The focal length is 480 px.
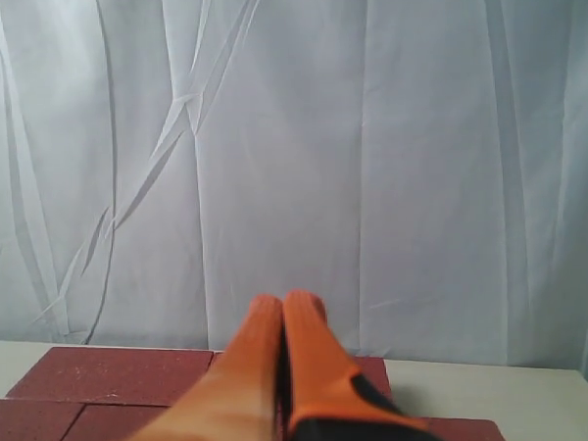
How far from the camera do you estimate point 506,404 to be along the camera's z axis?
671mm

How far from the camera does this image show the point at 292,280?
0.764 meters

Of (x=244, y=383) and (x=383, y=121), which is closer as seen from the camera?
(x=244, y=383)

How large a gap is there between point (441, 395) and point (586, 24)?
0.518m

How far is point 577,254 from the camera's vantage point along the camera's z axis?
69.9 cm

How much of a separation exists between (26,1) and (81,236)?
0.354 metres

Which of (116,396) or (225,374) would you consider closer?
(225,374)

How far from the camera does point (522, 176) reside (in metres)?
0.673

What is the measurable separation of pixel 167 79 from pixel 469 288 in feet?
1.771

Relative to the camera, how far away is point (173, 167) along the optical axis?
725 mm

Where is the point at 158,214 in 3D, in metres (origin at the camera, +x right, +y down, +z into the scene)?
(-0.212, -0.010, 0.753)

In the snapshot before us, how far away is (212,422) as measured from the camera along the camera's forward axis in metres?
0.066

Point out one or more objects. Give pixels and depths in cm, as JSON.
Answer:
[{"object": "creased white backdrop", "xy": [416, 164], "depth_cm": 68.3}]

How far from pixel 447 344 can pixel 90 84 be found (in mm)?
665

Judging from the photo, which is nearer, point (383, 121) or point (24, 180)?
point (383, 121)

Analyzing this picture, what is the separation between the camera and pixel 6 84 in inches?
28.00

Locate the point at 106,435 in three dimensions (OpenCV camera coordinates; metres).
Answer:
(-0.205, 0.234, 0.539)

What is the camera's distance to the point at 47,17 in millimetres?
672
